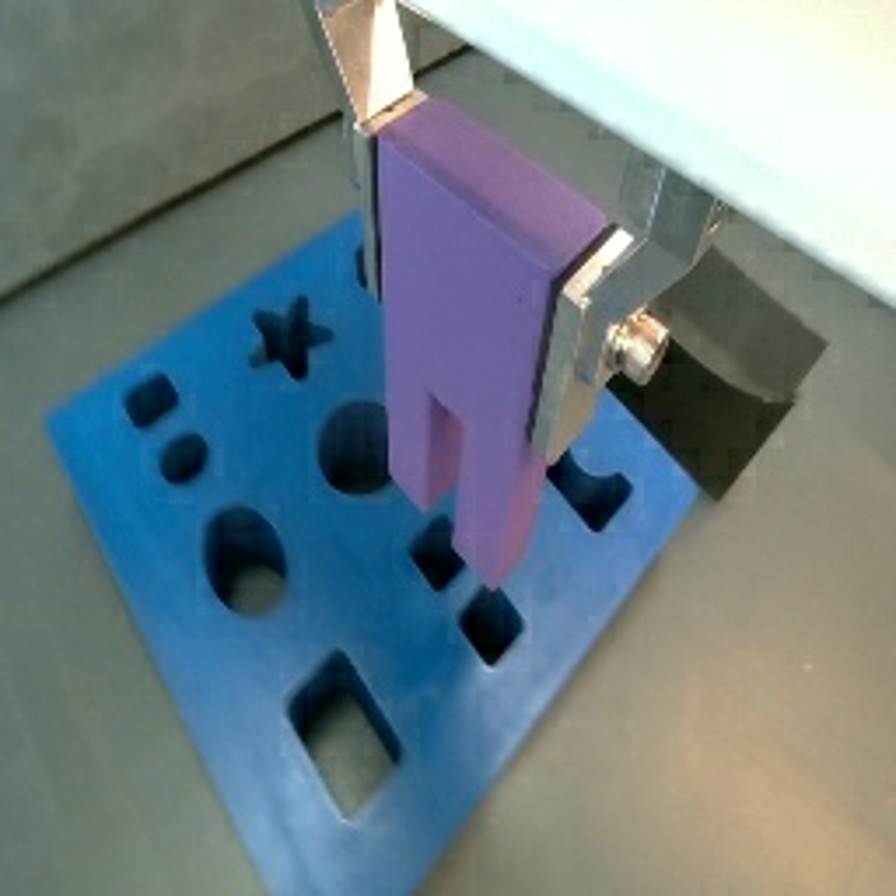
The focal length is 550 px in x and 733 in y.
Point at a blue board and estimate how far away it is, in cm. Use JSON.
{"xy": [246, 439], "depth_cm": 26.1}
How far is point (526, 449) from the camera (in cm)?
14.5
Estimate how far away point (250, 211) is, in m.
0.40
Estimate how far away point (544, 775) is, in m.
0.26
